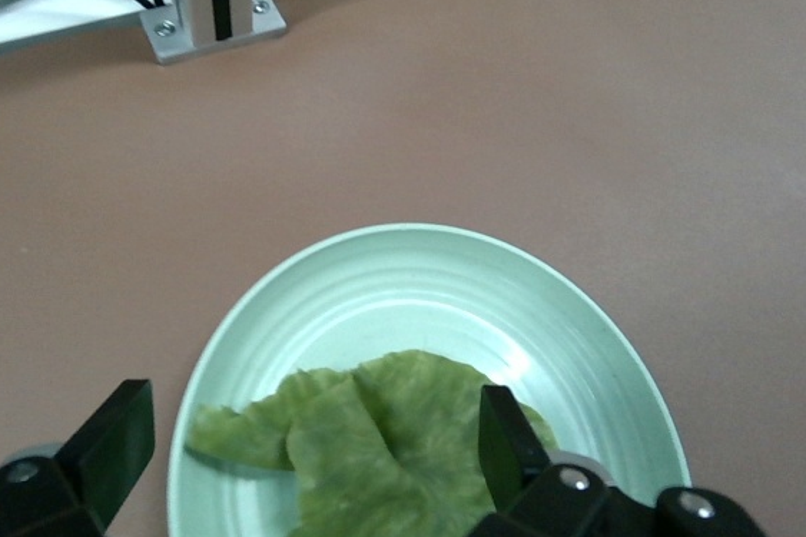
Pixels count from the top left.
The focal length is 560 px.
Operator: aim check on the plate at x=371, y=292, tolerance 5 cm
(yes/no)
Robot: Yes
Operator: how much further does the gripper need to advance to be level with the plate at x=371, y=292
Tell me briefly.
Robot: That'd be 9.5 cm.
